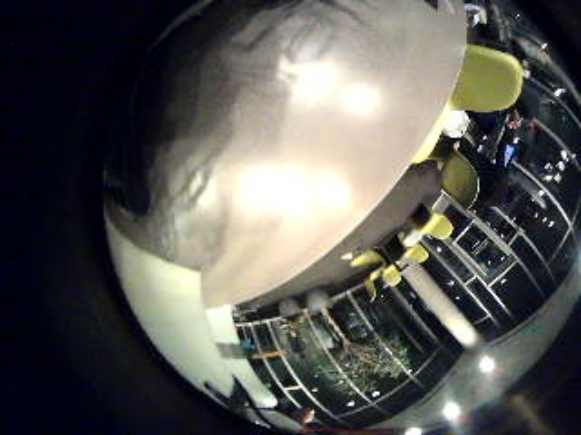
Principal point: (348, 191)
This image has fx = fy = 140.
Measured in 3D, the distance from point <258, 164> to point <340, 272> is 2.87 meters.
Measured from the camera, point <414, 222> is 2.45 meters away.
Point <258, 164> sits 0.07 meters from the camera.
